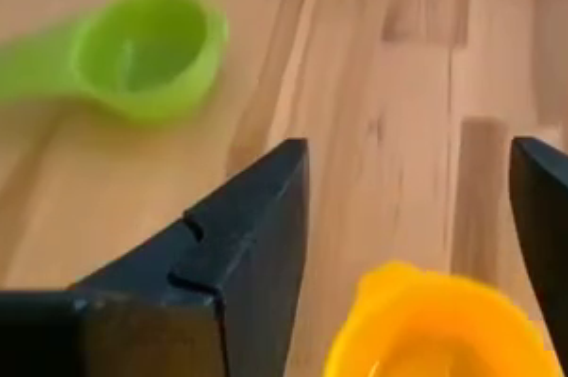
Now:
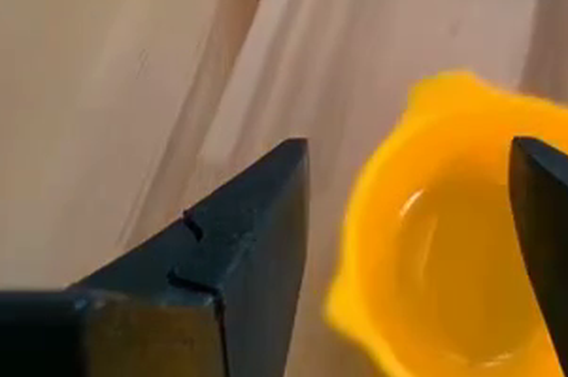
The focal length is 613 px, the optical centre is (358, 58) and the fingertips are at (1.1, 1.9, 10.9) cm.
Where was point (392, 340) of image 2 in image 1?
out of view
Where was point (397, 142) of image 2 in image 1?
[357, 319]
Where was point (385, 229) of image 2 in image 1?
out of view
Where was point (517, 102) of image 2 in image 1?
[447, 281]
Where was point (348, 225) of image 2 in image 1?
out of view
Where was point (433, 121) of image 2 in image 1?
[382, 301]
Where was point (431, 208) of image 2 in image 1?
[389, 372]
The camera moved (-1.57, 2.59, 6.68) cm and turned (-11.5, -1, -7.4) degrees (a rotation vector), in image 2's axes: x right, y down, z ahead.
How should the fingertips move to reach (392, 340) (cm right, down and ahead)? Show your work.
Match in image 1: out of view, so can't triangulate
Depth: about 13.6 cm
Right of the camera = (x - centre x) * depth / focal length = (392 - 358) * 13.6 / 613 = 0.8 cm
Down from the camera = (y - centre y) * depth / focal length = (340 - 58) * 13.6 / 613 = 6.3 cm
Offset = (right, down, depth) - fingertips = (0.8, 6.3, 13.6) - (1.1, 1.9, 10.9) = (-0.3, 4.4, 2.7) cm
Between the fingers? no
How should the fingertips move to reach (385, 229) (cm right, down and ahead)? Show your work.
Match in image 1: out of view, so can't triangulate
Depth: about 15.3 cm
Right of the camera = (x - centre x) * depth / focal length = (385 - 358) * 15.3 / 613 = 0.7 cm
Down from the camera = (y - centre y) * depth / focal length = (229 - 58) * 15.3 / 613 = 4.3 cm
Offset = (right, down, depth) - fingertips = (0.7, 4.3, 15.3) - (1.1, 1.9, 10.9) = (-0.4, 2.4, 4.4) cm
Between the fingers? no
